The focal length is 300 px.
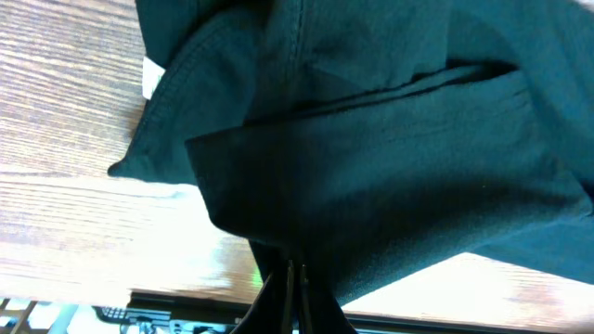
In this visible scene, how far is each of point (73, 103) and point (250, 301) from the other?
0.30 meters

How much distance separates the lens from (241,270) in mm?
328

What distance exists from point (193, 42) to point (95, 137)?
10.9 centimetres

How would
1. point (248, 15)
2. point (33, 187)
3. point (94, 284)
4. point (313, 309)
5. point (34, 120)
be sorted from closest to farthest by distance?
point (313, 309)
point (248, 15)
point (34, 120)
point (33, 187)
point (94, 284)

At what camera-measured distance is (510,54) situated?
161 millimetres

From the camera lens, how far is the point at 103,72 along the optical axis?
0.17 meters

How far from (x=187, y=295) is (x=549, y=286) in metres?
0.44

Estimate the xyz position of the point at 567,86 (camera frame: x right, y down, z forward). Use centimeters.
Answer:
(15.4, -4.6, 17.1)

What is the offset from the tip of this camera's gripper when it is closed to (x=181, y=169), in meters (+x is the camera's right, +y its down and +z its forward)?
(-0.073, -0.033, 0.095)

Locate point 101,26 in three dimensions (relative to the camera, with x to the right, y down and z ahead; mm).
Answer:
(-100, -72, 151)

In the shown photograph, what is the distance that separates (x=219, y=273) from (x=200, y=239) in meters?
0.07

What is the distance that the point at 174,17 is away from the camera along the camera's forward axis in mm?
145

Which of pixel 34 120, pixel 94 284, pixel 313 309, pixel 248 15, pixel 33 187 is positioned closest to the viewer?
pixel 313 309

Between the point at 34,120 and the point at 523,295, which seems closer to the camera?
the point at 34,120

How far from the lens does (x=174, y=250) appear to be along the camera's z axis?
299 millimetres

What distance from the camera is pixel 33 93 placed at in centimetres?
17.7

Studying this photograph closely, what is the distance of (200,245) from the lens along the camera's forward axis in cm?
29.3

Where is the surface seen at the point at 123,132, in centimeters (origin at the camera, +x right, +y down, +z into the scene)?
(-11.5, -2.3, 19.7)

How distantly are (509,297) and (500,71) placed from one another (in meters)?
0.34

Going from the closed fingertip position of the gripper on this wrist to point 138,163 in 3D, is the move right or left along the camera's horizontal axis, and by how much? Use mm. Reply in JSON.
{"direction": "left", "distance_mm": 93}

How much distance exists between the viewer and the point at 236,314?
1.223ft

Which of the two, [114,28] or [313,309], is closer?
[313,309]

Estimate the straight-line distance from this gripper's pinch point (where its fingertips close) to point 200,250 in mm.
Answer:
232

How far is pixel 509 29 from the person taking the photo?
0.15 meters

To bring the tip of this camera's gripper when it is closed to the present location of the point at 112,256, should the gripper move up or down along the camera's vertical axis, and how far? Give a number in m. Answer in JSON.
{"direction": "down", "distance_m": 0.058}

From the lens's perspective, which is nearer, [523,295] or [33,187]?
[33,187]

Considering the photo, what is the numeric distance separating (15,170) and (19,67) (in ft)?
0.32
